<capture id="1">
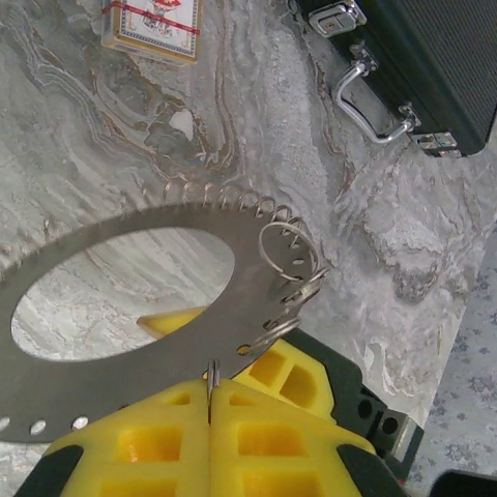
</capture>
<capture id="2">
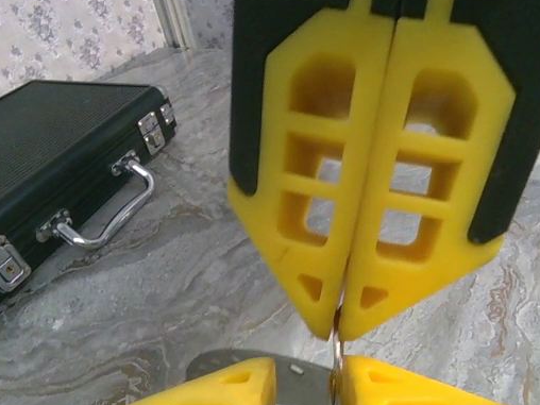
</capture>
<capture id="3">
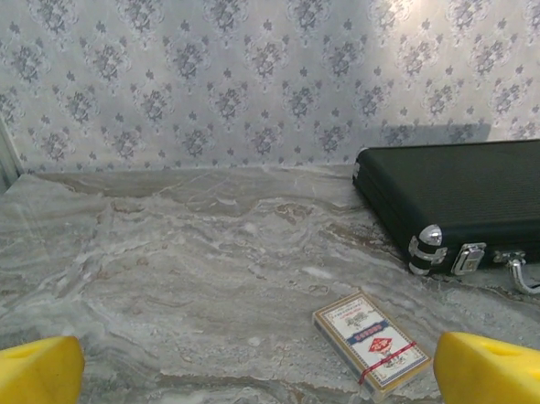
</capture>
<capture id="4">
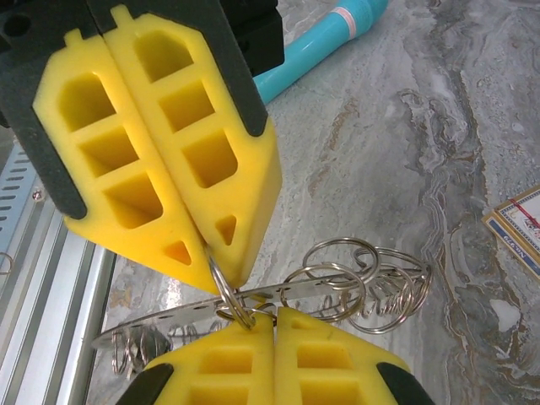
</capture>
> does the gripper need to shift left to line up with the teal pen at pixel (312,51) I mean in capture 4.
No
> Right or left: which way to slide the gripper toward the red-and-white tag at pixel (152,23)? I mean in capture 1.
left
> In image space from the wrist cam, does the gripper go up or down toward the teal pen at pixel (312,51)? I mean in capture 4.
up
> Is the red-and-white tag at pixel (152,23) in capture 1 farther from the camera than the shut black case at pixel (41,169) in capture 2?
No
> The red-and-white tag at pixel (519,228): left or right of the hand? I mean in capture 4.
right
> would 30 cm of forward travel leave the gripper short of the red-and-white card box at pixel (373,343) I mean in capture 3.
No
